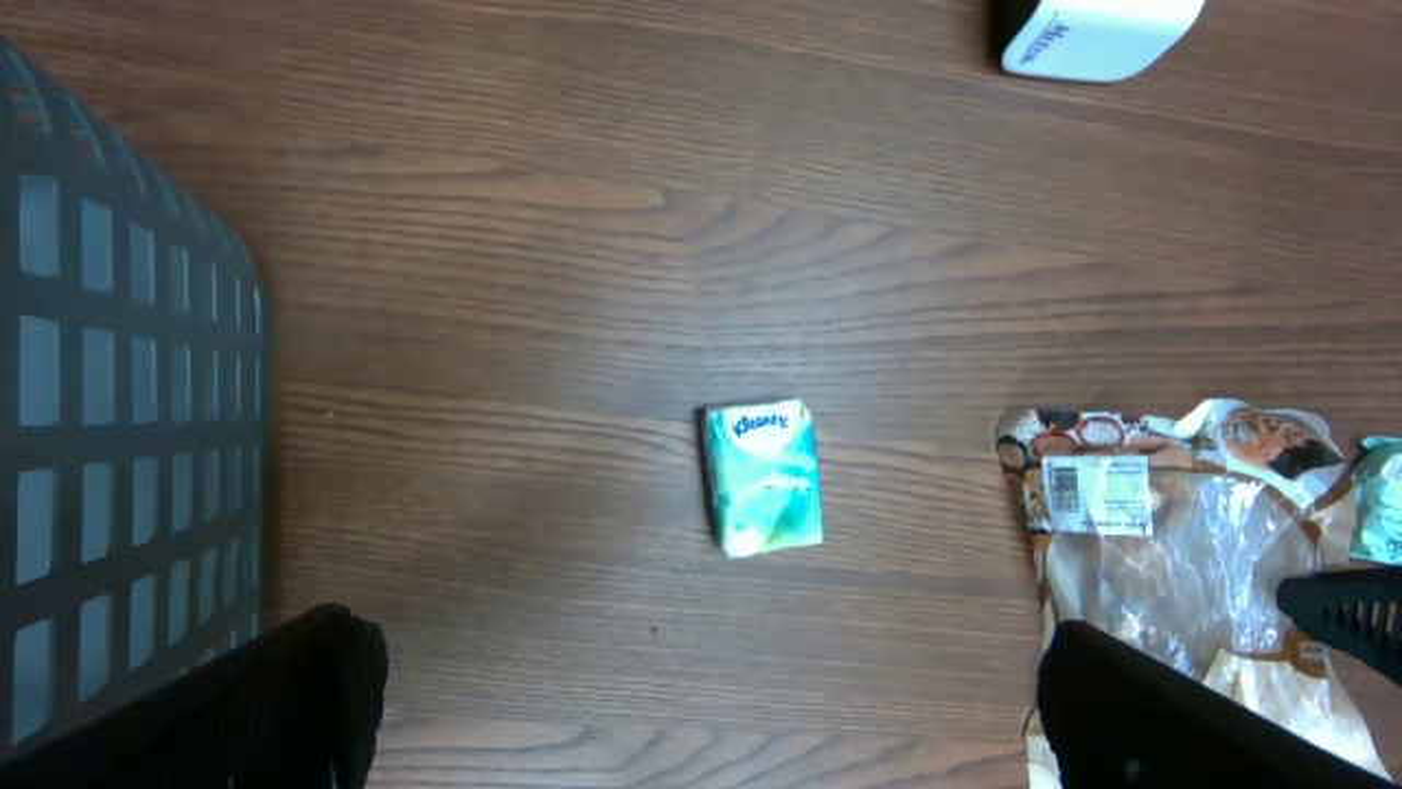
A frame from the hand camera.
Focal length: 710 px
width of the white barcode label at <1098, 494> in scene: 2.3 in.
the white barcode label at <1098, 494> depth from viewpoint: 15.6 in.
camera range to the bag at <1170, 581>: 15.7 in.
